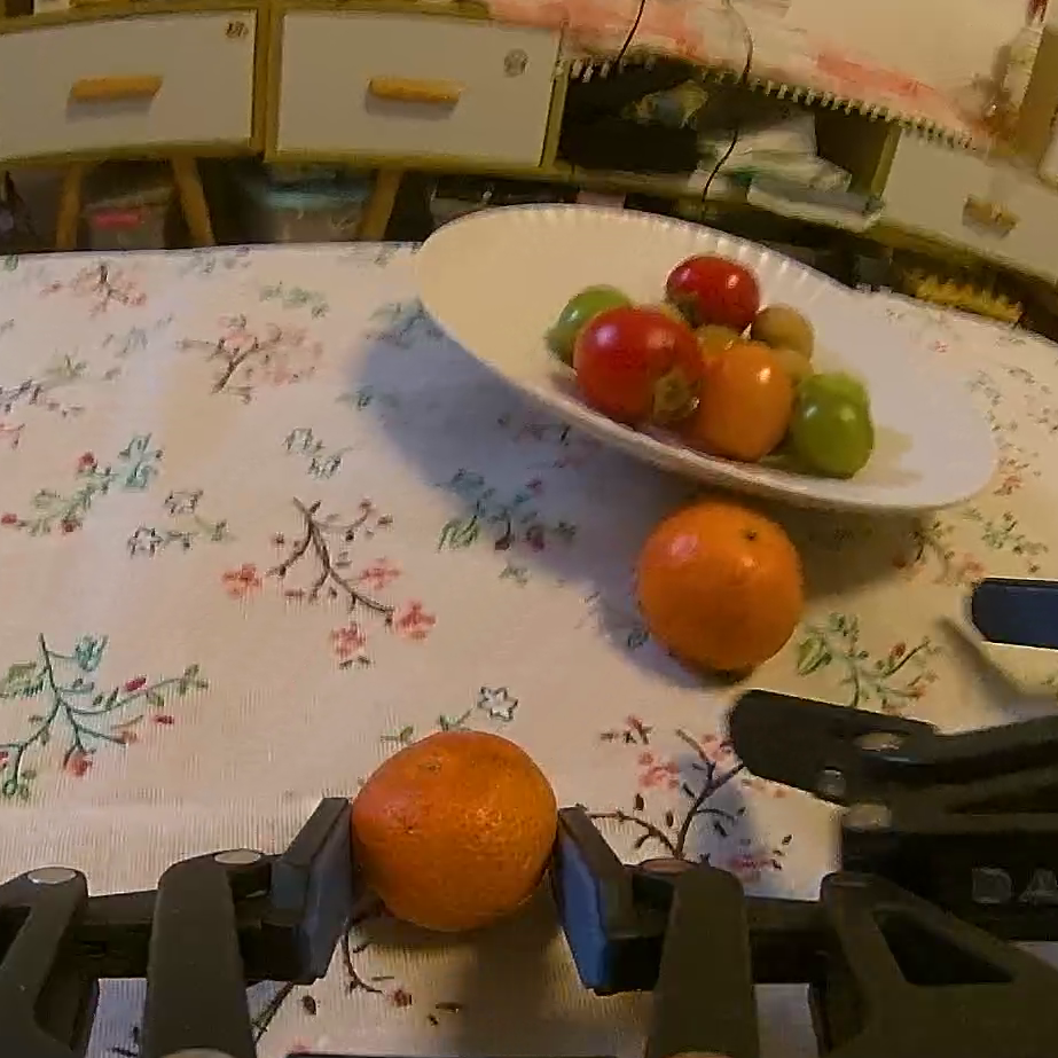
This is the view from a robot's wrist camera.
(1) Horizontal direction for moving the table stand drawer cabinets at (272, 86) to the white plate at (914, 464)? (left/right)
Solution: right
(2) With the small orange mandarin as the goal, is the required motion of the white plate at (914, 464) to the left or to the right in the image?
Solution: left
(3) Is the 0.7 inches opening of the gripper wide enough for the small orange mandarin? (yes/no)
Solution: no
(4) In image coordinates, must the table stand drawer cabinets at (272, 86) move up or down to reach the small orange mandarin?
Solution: down
